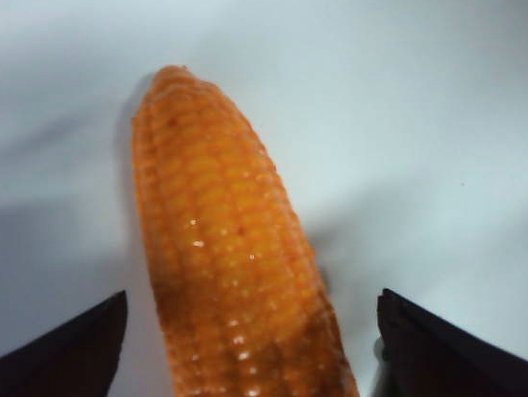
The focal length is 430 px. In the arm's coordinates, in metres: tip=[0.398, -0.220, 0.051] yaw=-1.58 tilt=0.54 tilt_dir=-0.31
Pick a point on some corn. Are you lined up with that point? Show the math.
Corn: at (264, 379)
Where the gripper would land: (253, 305)
Error right in the picture: about -0.002 m
Error up in the picture: about -0.016 m
Picture right, in the arm's axes = (cos(yaw), sin(yaw)) = (cos(-1.58), sin(-1.58)) = (-0.009, -1.000)
Picture up, in the arm's axes = (-sin(yaw), cos(yaw)) = (1.000, -0.009)
Move = error right * picture right + error up * picture up = -0.002 * (-0.009, -1.000) + (-0.016) * (1.000, -0.009) = (-0.016, 0.002) m
Goal = tip + move = (0.398, -0.220) + (-0.016, 0.002) = (0.382, -0.218) m
Distance to move = sqrt((-0.016)^2 + 0.002^2) = 0.016 m
Lined up (within 0.02 m)? 0.016 < 0.02, so yes
